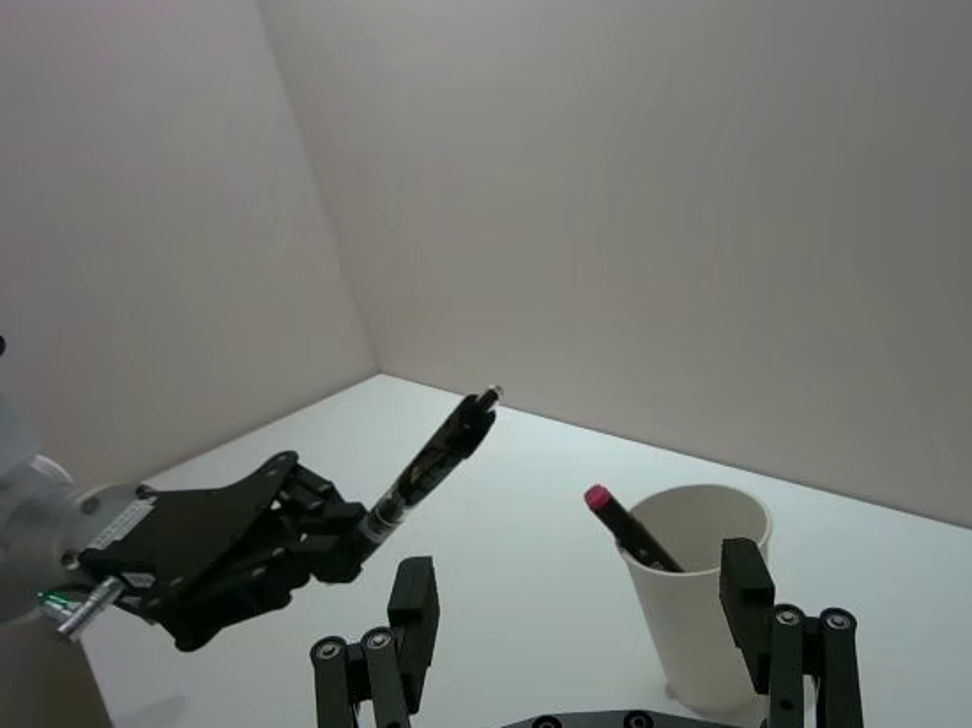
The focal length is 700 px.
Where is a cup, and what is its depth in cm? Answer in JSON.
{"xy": [693, 518], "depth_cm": 43.3}
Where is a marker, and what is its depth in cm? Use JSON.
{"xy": [630, 532], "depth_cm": 38.5}
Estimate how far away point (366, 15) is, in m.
0.759
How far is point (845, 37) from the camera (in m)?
0.433
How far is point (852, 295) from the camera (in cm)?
50.4
